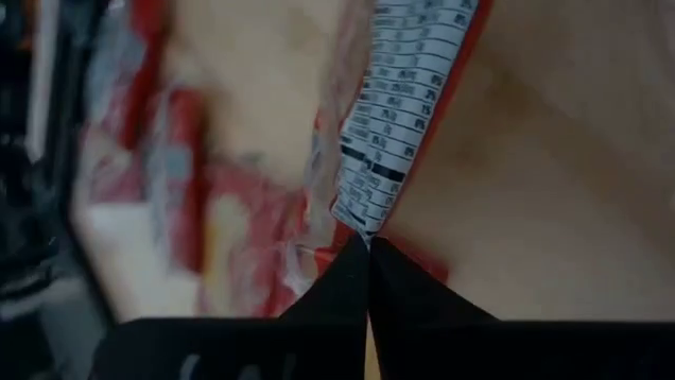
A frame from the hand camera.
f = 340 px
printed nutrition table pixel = column 407, row 95
